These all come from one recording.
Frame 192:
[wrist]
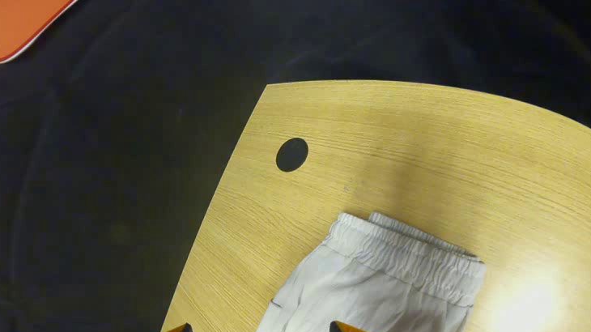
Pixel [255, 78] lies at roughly 471mm from the camera.
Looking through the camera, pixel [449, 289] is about 165mm away.
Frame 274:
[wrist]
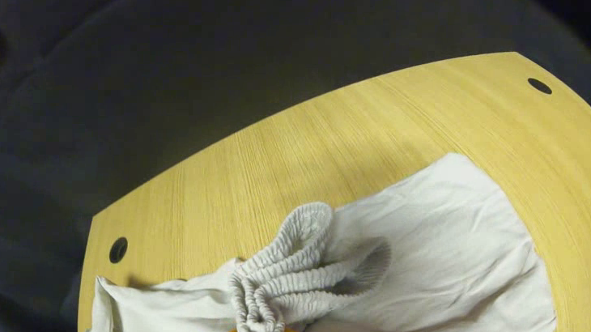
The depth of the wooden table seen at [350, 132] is 370mm.
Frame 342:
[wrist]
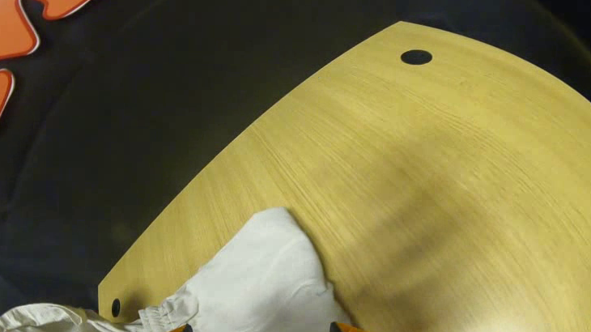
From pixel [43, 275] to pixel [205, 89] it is 715mm.
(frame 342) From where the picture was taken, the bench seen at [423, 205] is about 243mm away.
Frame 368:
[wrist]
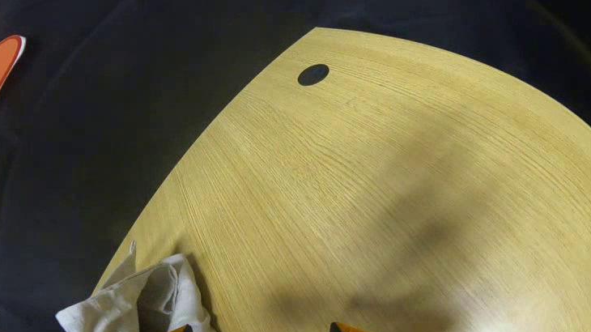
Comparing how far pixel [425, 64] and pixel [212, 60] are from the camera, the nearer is pixel [425, 64].
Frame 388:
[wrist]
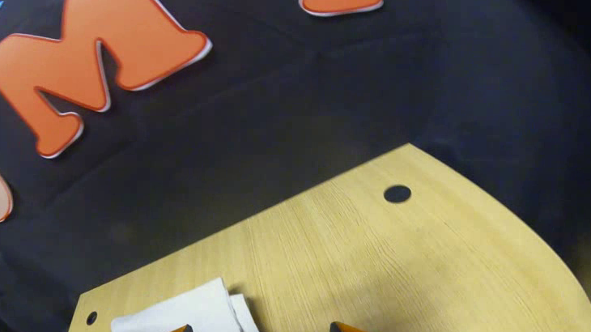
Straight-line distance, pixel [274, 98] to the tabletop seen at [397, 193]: 318mm.
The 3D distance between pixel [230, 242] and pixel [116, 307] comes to 399mm.
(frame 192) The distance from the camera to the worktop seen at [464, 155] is 224mm.
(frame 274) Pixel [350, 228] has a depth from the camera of 222mm.
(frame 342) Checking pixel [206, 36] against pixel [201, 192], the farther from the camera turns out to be pixel [201, 192].
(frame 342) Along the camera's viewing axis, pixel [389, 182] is 281mm out.
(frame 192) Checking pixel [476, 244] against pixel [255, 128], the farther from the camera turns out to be pixel [255, 128].
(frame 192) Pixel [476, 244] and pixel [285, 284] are 210mm apart.
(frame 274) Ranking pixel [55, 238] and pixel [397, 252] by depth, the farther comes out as pixel [55, 238].
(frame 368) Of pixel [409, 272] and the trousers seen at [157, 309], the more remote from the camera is the trousers seen at [157, 309].
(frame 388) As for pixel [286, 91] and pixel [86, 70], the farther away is pixel [286, 91].
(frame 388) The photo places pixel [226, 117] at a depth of 439mm.
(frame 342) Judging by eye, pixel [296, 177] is 364mm from the camera.
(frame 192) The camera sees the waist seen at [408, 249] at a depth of 204mm.
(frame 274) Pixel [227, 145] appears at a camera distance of 448mm.
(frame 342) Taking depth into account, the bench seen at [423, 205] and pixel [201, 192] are 394mm apart.
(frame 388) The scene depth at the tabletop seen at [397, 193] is 507mm.
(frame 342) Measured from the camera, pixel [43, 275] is 392mm away.
